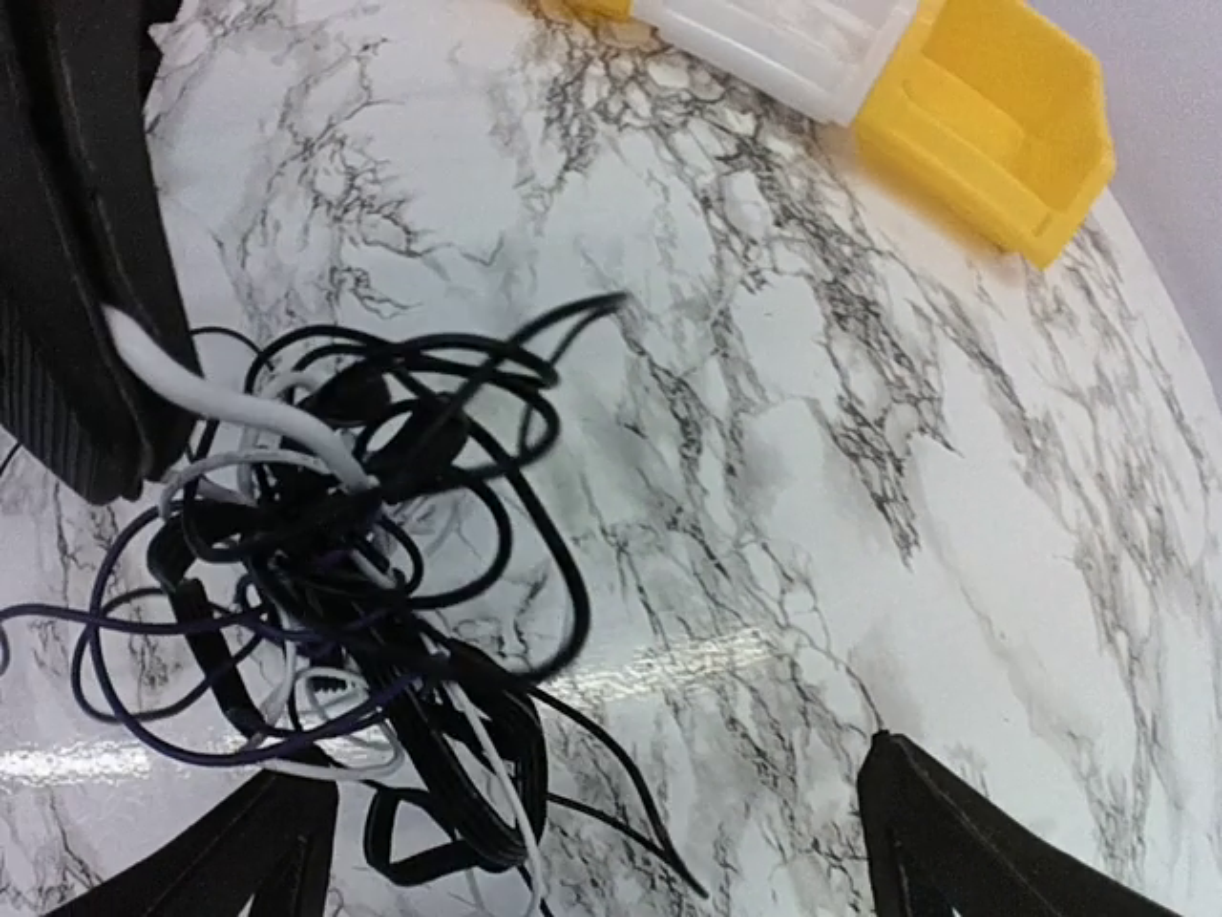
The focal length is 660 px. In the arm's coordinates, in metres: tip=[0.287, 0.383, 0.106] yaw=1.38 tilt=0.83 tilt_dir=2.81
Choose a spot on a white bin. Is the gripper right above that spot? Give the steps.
White bin: at (816, 56)
Going straight down, the gripper lands at: (548, 743)
Error right in the picture ≈ 0.113 m
Error up in the picture ≈ 0.278 m
Picture right, in the arm's axes = (cos(yaw), sin(yaw)) = (cos(1.38), sin(1.38)) = (0.190, 0.982)
Picture up, in the arm's axes = (-sin(yaw), cos(yaw)) = (-0.982, 0.190)
Move = error right × picture right + error up × picture up = 0.113 × (0.190, 0.982) + 0.278 × (-0.982, 0.190) = (-0.252, 0.164) m
New position = tip + move = (0.287, 0.383) + (-0.252, 0.164) = (0.035, 0.547) m
Length of the move = √((-0.252)² + 0.164²) = 0.301 m
Lined up (within 0.02 m)? 0.301 ≥ 0.02, so no
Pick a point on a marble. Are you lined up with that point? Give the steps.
Marble: at (881, 476)
Going straight down, the gripper lands at: (548, 743)
Error right in the picture ≈ 0.125 m
Error up in the picture ≈ 0.090 m
Picture right, in the arm's axes = (cos(yaw), sin(yaw)) = (cos(1.38), sin(1.38)) = (0.190, 0.982)
Picture up, in the arm's axes = (-sin(yaw), cos(yaw)) = (-0.982, 0.190)
Move = error right × picture right + error up × picture up = 0.125 × (0.190, 0.982) + 0.090 × (-0.982, 0.190) = (-0.065, 0.140) m
New position = tip + move = (0.287, 0.383) + (-0.065, 0.140) = (0.222, 0.523) m
Length of the move = √((-0.065)² + 0.140²) = 0.154 m
Lined up (within 0.02 m)? 0.154 ≥ 0.02, so no
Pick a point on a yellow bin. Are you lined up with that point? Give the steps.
Yellow bin: at (982, 109)
Going straight down, the gripper lands at: (548, 743)
Error right in the picture ≈ 0.273 m
Error up in the picture ≈ 0.344 m
Picture right, in the arm's axes = (cos(yaw), sin(yaw)) = (cos(1.38), sin(1.38)) = (0.190, 0.982)
Picture up, in the arm's axes = (-sin(yaw), cos(yaw)) = (-0.982, 0.190)
Move = error right × picture right + error up × picture up = 0.273 × (0.190, 0.982) + 0.344 × (-0.982, 0.190) = (-0.286, 0.333) m
New position = tip + move = (0.287, 0.383) + (-0.286, 0.333) = (0.001, 0.716) m
Length of the move = √((-0.286)² + 0.333²) = 0.439 m
Lined up (within 0.02 m)? 0.439 ≥ 0.02, so no
